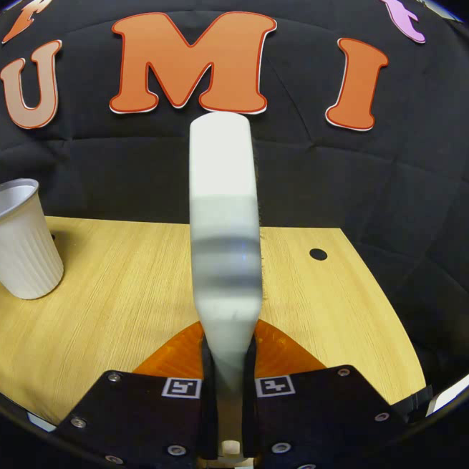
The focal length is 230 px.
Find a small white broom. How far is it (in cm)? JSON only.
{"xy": [223, 225], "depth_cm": 10.6}
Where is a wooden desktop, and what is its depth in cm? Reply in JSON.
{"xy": [119, 297], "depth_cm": 36.5}
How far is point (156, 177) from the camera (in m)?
0.545
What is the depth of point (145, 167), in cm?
53.1
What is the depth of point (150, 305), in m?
0.359
